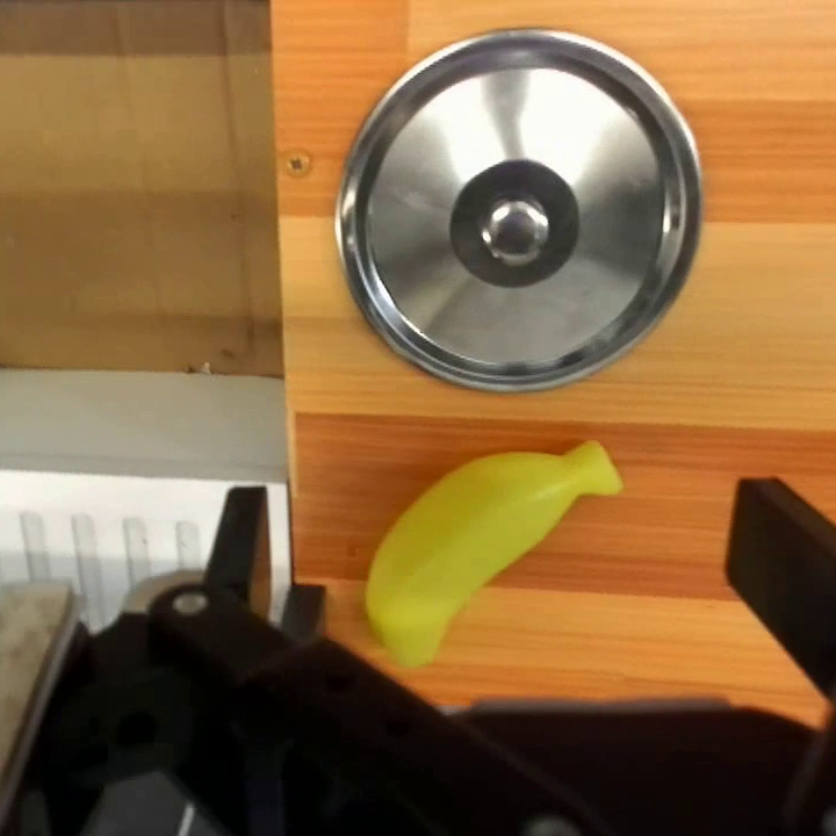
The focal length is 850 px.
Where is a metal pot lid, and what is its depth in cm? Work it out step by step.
Location: (521, 172)
Edge pixels: (337, 210), (700, 210)
Apparent size = 700 - 337 = 363 px
Real size: about 9.9 cm
Distance = focal length * real size / apparent size = 850 * 9.9 / 363 = 23.2 cm
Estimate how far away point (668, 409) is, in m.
0.255
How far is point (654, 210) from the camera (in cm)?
23.2
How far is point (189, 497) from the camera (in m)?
0.286
